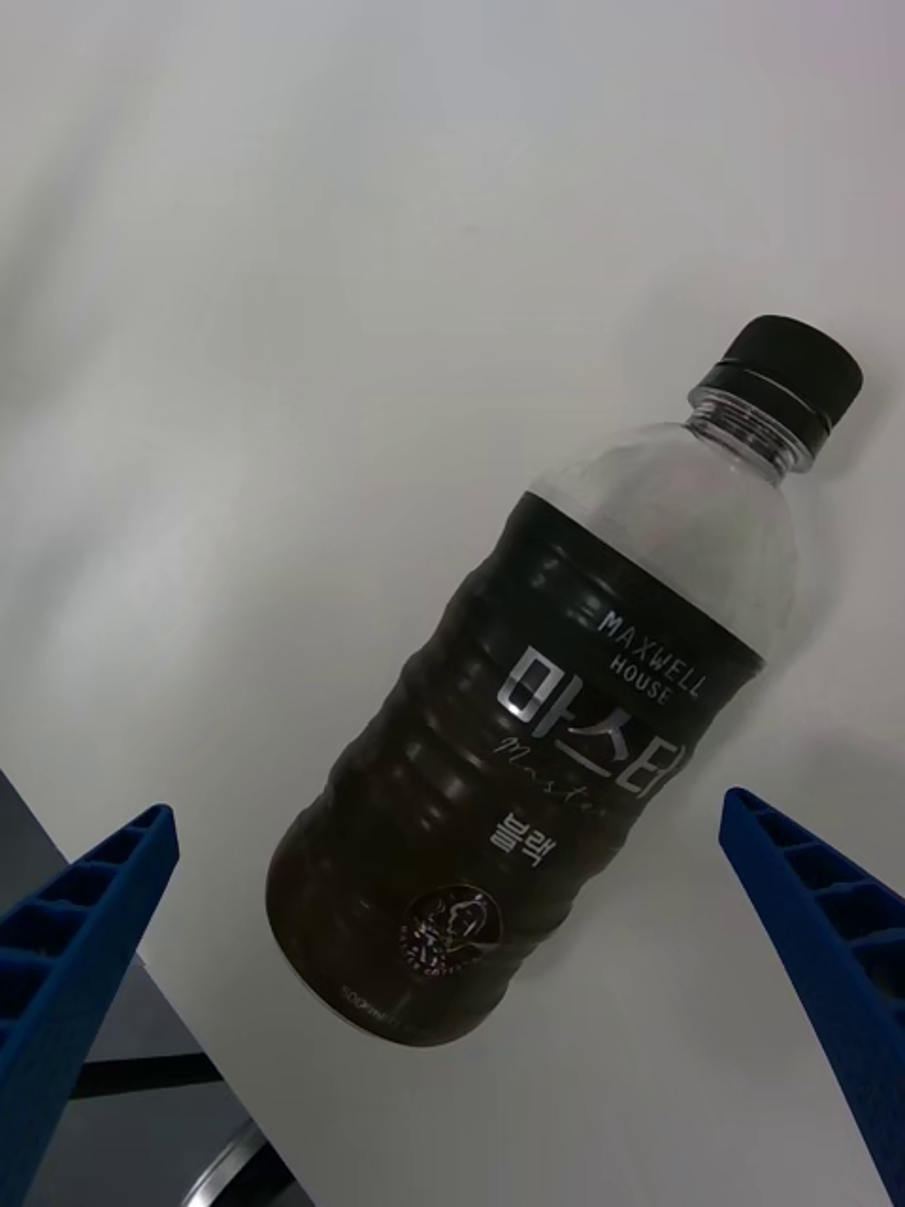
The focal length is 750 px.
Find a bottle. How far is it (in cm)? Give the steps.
Position in the image: (602, 634)
Endpoints: (323, 996), (828, 340)
Apparent size = √((828 − 323)² + (996 − 340)²) = 828 px
Real size ≈ 18.0 cm
Distance from the camera = focal length × real size ÷ apparent size = 750 × 18.0 ÷ 828 = 16.3 cm
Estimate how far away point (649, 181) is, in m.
0.232
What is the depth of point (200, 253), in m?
0.322
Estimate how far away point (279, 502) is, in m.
0.281
